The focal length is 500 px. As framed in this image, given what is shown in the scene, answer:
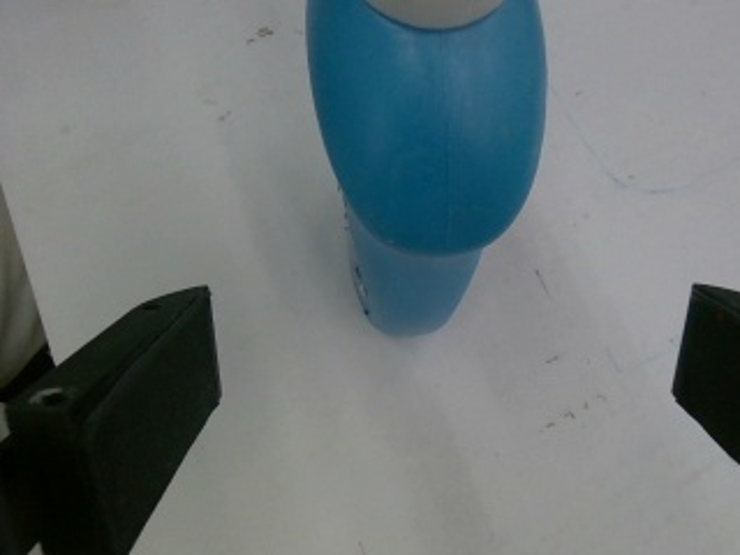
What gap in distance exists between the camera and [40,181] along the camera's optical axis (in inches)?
11.01

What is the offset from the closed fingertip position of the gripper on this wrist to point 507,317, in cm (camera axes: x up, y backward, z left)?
(-1.4, -14.1, -5.5)

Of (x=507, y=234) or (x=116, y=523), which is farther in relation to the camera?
(x=507, y=234)

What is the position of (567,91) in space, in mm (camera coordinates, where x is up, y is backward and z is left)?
(108, -284, -115)

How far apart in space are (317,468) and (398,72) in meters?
0.194

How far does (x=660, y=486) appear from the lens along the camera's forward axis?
0.754ft

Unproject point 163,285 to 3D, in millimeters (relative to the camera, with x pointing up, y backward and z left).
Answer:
(-4, -263, 105)

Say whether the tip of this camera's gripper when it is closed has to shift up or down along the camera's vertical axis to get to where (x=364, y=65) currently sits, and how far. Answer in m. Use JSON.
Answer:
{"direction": "up", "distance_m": 0.047}

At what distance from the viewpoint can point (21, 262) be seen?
1.403 ft

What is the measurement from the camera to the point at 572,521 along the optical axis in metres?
0.227

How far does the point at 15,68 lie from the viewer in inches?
11.74

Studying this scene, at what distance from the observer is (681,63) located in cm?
28.7

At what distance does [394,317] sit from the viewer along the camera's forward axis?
0.209m

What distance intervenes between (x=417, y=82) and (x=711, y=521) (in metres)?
0.250

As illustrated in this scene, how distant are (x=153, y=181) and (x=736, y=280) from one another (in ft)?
1.036

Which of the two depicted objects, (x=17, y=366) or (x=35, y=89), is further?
(x=17, y=366)

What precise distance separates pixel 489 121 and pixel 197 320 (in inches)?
2.62

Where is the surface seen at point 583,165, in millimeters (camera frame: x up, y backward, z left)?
(62, -273, -119)

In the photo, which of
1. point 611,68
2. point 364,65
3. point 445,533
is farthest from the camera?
point 611,68

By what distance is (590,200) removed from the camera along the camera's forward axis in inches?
10.53

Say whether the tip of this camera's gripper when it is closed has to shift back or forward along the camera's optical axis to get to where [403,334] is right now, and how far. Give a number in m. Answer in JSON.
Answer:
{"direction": "forward", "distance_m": 0.126}

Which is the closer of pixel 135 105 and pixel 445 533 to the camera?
pixel 445 533

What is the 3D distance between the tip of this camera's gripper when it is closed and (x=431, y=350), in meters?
0.142

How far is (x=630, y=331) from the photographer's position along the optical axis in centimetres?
24.9

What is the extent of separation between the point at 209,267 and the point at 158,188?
54mm

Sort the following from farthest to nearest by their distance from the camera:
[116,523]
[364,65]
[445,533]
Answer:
[445,533] → [364,65] → [116,523]

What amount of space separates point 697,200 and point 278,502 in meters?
0.268
